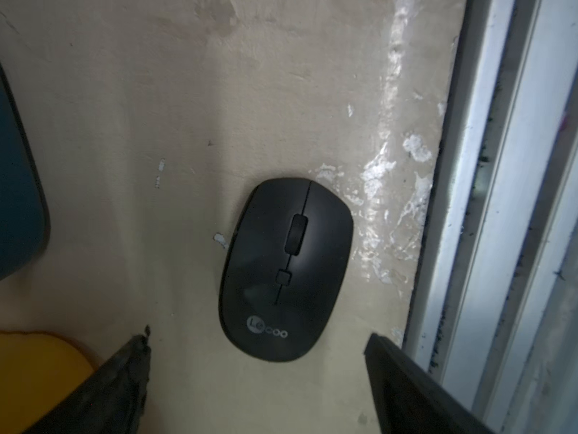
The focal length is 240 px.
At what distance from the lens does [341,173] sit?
124 millimetres

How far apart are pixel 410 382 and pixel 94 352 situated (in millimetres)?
198

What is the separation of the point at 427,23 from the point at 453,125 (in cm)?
4.2

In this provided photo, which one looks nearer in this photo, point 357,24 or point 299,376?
point 357,24

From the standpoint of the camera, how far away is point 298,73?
111 millimetres

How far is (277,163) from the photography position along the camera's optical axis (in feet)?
0.400

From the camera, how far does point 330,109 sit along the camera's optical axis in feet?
0.378

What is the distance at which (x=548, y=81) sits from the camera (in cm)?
11.3

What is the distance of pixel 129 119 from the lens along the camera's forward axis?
11.7 centimetres

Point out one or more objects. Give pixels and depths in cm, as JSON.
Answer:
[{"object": "metal rail", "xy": [490, 225], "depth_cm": 13.1}]

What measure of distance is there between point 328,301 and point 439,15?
124 millimetres

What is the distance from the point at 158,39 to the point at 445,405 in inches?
6.46

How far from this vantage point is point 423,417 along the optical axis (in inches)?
2.85

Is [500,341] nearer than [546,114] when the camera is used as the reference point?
No

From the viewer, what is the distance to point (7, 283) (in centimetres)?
14.7

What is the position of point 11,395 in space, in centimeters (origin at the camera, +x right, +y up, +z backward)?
(-14.4, -8.7, -11.3)

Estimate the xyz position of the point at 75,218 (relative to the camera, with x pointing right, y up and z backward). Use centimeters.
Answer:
(-12.8, -0.1, -13.3)
